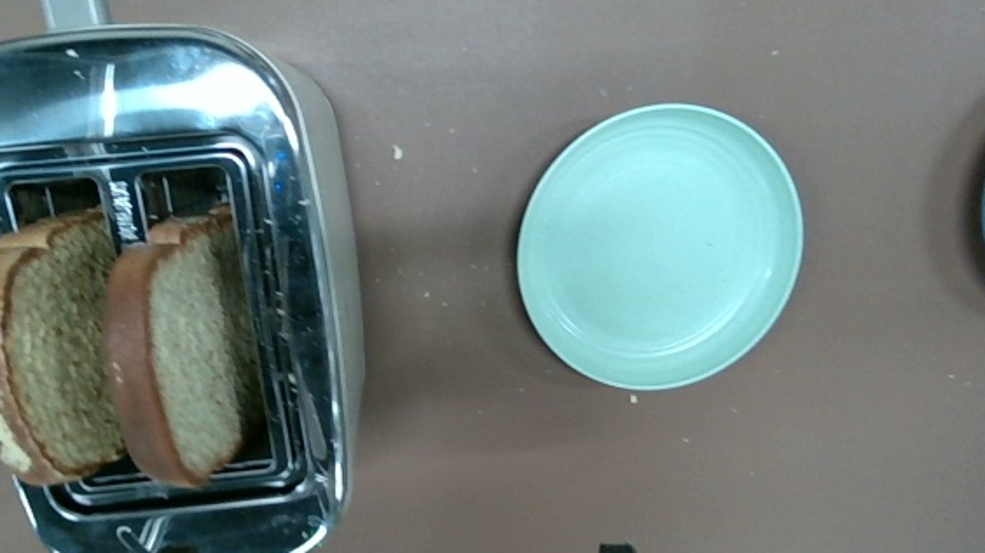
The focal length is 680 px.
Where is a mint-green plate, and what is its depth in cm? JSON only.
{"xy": [661, 234], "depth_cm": 48.0}
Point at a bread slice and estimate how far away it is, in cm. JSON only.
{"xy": [28, 297], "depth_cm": 25.5}
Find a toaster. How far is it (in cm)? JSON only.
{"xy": [145, 122], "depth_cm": 26.6}
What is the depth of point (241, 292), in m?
0.32
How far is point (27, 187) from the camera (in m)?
0.28
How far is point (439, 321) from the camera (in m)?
0.49
